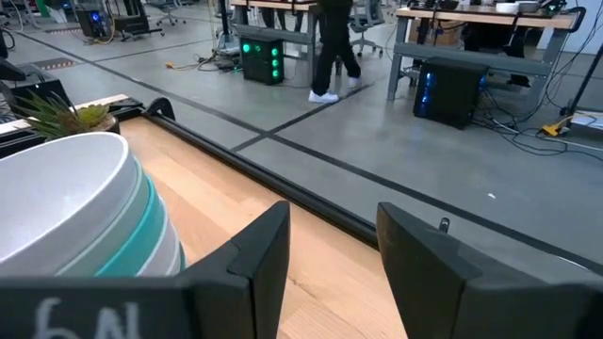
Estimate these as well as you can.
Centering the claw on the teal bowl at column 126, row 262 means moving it 4.4 inches left and 2.3 inches down.
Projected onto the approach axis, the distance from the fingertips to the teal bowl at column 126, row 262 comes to 1.9 inches.
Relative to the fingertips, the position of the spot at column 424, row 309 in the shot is lower.
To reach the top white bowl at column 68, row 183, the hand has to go left.
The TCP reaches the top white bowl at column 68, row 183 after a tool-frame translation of 7.9 inches left, 1.7 inches down and 5.2 inches forward.
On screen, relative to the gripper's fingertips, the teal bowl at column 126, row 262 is lower.
